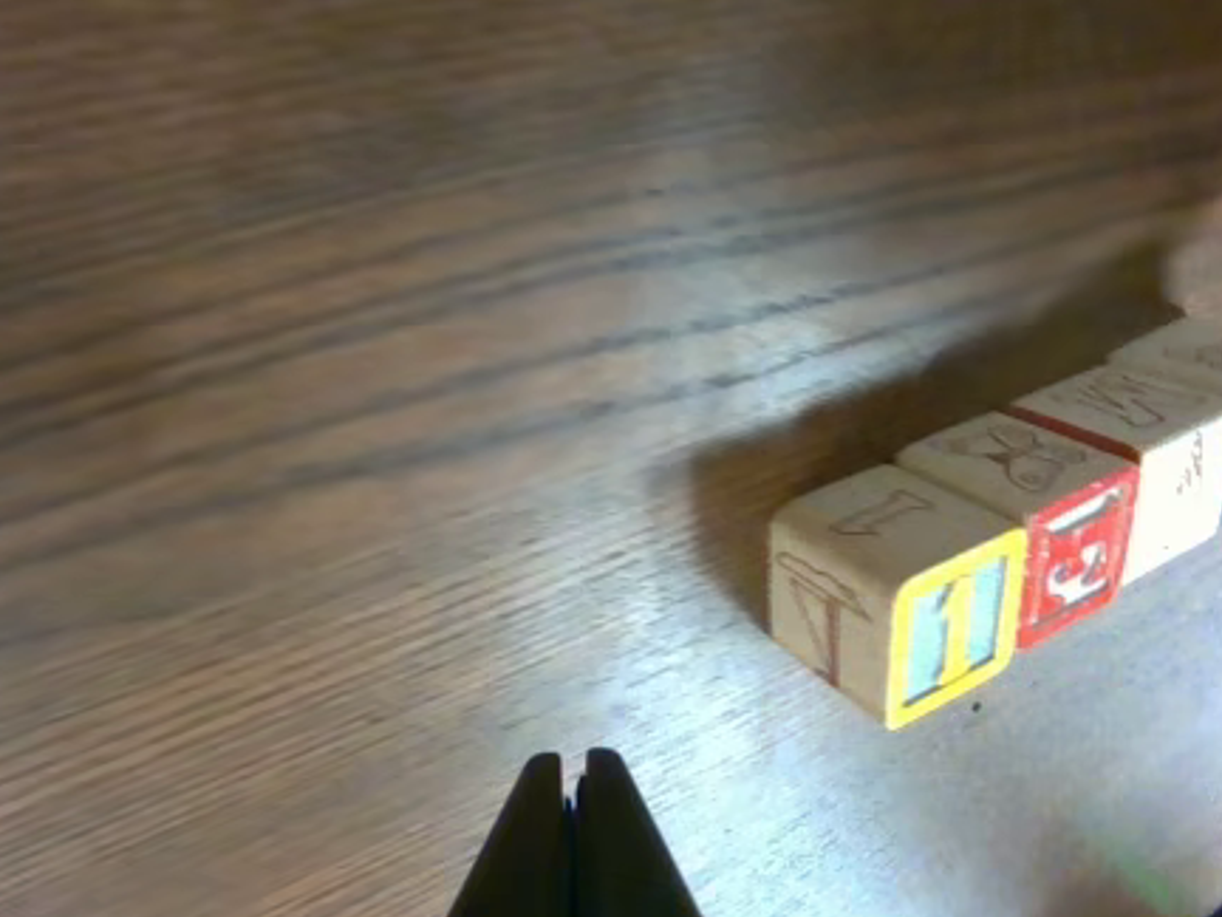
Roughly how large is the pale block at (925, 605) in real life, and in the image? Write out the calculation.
Actual span ≈ 4.7 cm
Edge pixels: (793, 503), (1003, 666)
Apparent span = √((1003 − 793)² + (666 − 503)²) = 266 px
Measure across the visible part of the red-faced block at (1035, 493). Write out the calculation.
Actual span ≈ 4.1 cm
Edge pixels: (984, 417), (1108, 603)
Apparent span = √((1108 − 984)² + (603 − 417)²) = 224 px
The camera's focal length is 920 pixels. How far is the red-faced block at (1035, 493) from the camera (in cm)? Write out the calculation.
Depth = focal length × actual span / apparent span = 920 × 4.1 / 224 = 16.8 cm
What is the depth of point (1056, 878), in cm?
28.3
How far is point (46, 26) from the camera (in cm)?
9.1
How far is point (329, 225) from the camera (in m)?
0.111
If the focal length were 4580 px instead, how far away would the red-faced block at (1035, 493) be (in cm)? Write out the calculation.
Depth = focal length × actual span / apparent span = 4580 × 4.1 / 224 = 83.8 cm
